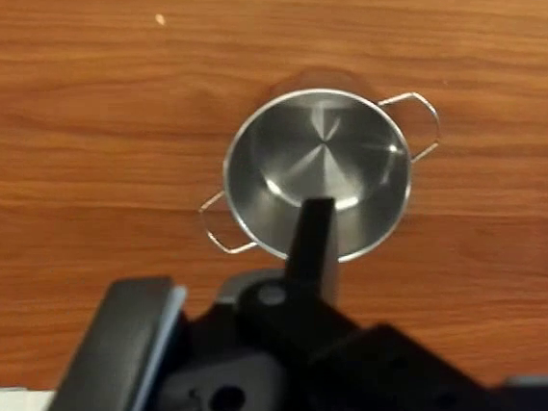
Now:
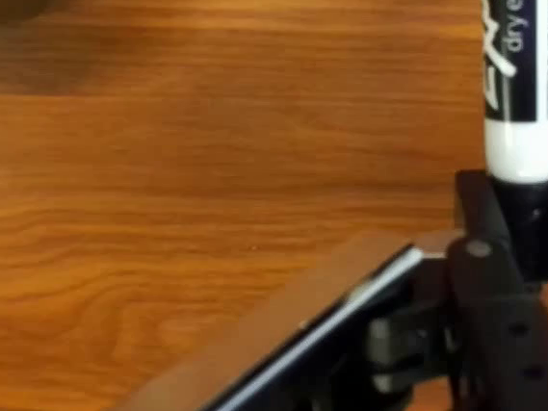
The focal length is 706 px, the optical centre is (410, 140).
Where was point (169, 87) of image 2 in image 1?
[408, 243]
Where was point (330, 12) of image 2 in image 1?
[495, 207]
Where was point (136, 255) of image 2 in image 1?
hidden
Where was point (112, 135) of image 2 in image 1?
[374, 268]
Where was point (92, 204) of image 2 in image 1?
[358, 303]
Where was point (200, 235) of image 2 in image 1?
[415, 317]
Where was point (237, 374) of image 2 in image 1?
on the gripper
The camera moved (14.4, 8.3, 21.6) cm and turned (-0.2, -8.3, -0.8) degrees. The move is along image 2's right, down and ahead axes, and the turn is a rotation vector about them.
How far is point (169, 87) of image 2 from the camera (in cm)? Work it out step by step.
Same point in image 1: (408, 243)
Lens distortion: small
Without the rotation = (408, 243) rotated by (0.2, 8.3, 0.8) degrees = (509, 242)
Parallax in x = 509 - 169 = 340 px
Pixels from centre = 509 - 410 = 99 px
Depth = (focal length · move right - pixels from centre · move ahead) / parallax = (706 · 14.4 - 99 · 21.6) / 340 = (10166.4 - 2138.4) / 340 = 8028 / 340 = 23.6 cm
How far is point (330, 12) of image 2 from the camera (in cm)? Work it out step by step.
Same point in image 1: (495, 207)
Lens distortion: small
Without the rotation = (495, 207) rotated by (0.2, 8.3, 0.8) degrees = (600, 208)
Parallax in x = 600 - 330 = 270 px
Pixels from centre = 600 - 410 = 190 px
Depth = (focal length · move right - pixels from centre · move ahead) / parallax = (706 · 14.4 - 190 · 21.6) / 270 = (10166.4 - 4104) / 270 = 6062.4 / 270 = 22.5 cm
